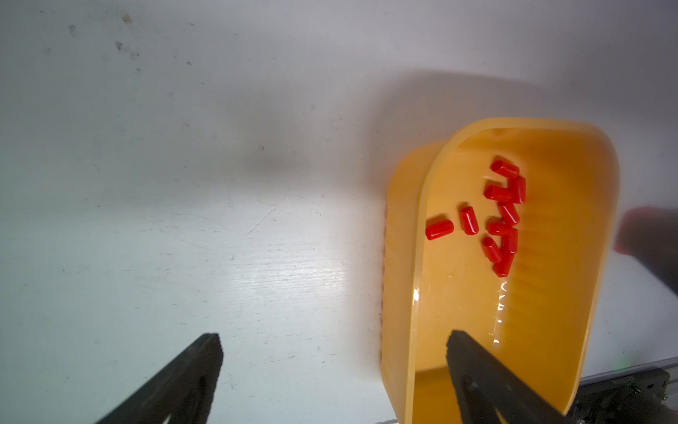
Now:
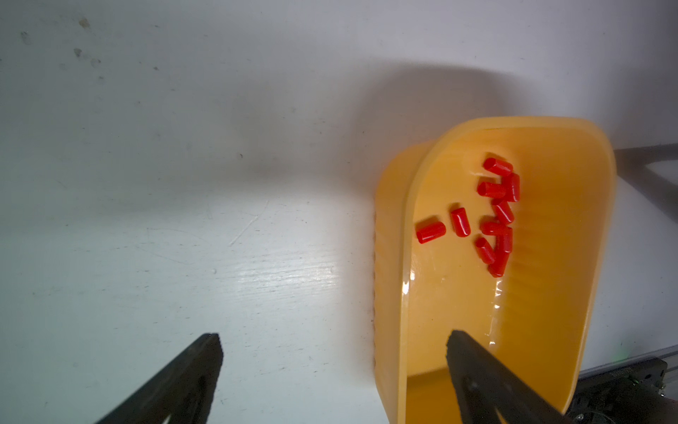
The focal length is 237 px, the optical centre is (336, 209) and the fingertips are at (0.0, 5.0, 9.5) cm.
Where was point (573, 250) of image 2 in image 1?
[577, 251]
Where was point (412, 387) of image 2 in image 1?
[419, 382]
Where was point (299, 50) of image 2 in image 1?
[321, 52]
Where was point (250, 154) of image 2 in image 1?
[270, 147]
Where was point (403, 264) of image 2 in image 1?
[415, 253]
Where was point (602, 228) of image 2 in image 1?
[606, 229]
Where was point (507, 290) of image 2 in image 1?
[512, 290]
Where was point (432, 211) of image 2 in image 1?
[441, 209]
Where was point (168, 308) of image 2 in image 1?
[186, 291]
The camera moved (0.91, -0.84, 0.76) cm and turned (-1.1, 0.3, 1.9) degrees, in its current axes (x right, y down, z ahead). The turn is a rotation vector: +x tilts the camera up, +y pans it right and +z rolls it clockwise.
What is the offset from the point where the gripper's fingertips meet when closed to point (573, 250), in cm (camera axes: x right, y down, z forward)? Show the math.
In image 1: (577, 251)
Lens distortion: small
With the camera's turn undone = (577, 251) rotated by (1.1, -0.3, -1.9) degrees = (575, 238)
Parallax in y = 238 - 250 = -12 px
Pixels from centre = 238 - 209 = 29 px
Depth = (focal length * move down - pixels from centre * move ahead) / parallax = (237 * (-0.84) - 29 * 0.76) / (-12) = (-199.08 - 22.04) / (-12) = -221.12 / (-12) = 18.4 cm
Right of the camera ~ 18.4 cm
Down from the camera ~ 3.0 cm
Offset = (right, down, depth) - fingertips = (18.4, 3.0, 18.4) - (0.0, 5.0, 9.5) = (18.4, -2.0, 8.9) cm
If I closed now, would that point be between the fingertips? no
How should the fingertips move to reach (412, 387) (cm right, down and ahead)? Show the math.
In image 1: (419, 382)
Lens distortion: small
With the camera's turn undone = (419, 382) rotated by (1.1, -0.3, -1.9) degrees = (422, 372)
Parallax in y = 372 - 387 = -15 px
Pixels from centre = 372 - 209 = 163 px
Depth = (focal length * move down - pixels from centre * move ahead) / parallax = (237 * (-0.84) - 163 * 0.76) / (-15) = (-199.08 - 123.88) / (-15) = -322.96 / (-15) = 21.5 cm
Right of the camera ~ 7.0 cm
Down from the camera ~ 15.1 cm
Offset = (right, down, depth) - fingertips = (7.0, 15.1, 21.5) - (0.0, 5.0, 9.5) = (7.0, 10.1, 12.0) cm
If I closed now, would that point be between the fingertips? no
